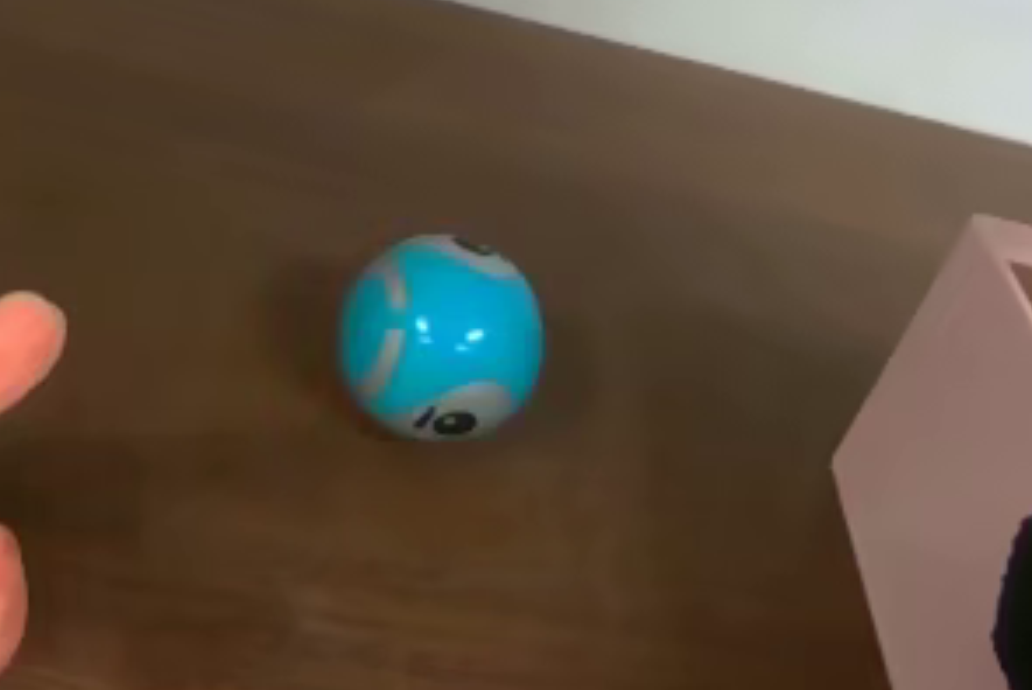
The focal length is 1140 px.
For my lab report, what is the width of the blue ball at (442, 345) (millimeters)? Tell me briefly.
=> About 57mm.
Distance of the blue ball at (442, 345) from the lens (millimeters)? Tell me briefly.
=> 310mm, roughly.
